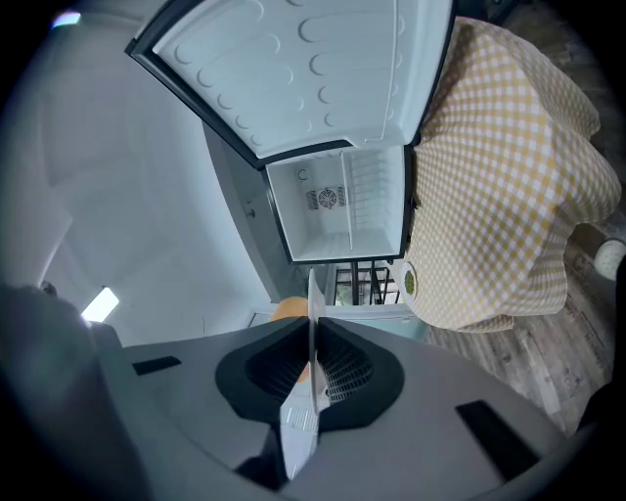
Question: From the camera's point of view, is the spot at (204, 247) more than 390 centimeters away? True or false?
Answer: False.

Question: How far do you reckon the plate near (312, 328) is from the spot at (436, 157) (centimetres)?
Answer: It's about 43 centimeters.

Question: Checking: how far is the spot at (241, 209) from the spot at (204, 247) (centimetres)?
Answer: approx 86 centimeters

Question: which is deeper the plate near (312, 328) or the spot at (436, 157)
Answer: I'd go with the spot at (436, 157).

